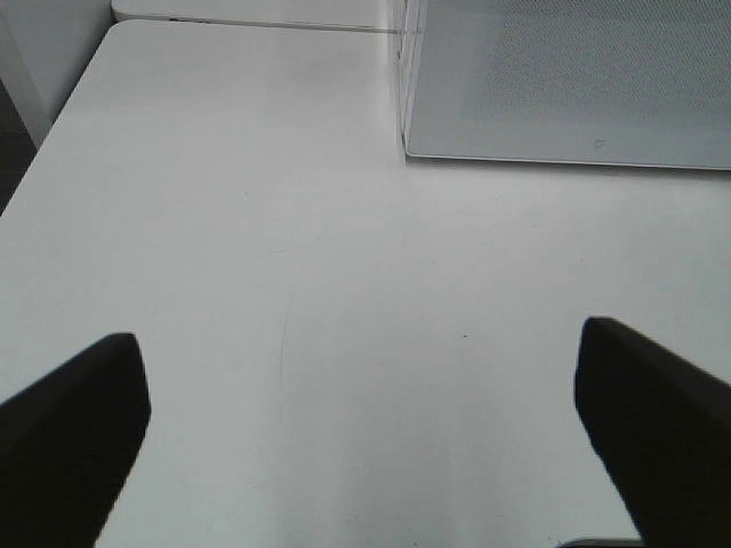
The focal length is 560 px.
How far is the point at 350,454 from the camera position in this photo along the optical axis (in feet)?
1.184

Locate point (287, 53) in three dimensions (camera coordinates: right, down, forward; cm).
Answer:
(-8.9, -23.0, 66.3)

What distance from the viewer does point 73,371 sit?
9.8 centimetres

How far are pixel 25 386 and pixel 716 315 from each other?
50.9 cm

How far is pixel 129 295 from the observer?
0.432 metres

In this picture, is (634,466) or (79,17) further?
(79,17)

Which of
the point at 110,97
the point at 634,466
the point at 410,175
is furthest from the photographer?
the point at 110,97

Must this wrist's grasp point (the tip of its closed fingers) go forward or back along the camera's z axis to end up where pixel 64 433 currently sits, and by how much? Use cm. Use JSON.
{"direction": "back", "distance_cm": 3.1}

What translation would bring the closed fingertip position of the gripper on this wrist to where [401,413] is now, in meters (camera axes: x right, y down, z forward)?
(0.026, 0.080, 0.260)

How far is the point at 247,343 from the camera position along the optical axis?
16.14 inches

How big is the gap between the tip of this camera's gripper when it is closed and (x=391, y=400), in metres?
0.276

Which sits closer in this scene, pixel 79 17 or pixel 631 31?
pixel 631 31

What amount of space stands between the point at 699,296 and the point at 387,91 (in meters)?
0.361

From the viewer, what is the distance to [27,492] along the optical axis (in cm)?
7.9

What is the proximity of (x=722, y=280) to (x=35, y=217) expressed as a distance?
57.5cm

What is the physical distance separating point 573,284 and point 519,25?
20.8cm

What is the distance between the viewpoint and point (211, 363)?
1.305 feet

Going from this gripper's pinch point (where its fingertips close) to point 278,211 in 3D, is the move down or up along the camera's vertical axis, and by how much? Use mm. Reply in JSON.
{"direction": "up", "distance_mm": 65}

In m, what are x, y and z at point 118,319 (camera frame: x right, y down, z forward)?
(-0.181, 0.052, 0.418)

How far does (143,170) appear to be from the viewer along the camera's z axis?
20.59 inches

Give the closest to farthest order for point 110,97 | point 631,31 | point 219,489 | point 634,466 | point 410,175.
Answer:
point 634,466
point 219,489
point 631,31
point 410,175
point 110,97

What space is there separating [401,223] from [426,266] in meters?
0.051

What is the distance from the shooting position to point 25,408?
86mm

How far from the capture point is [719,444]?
81 mm

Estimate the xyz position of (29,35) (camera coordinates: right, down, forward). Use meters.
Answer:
(-0.311, -0.199, 0.530)

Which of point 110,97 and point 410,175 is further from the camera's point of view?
point 110,97

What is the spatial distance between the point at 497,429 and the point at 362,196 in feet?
0.771
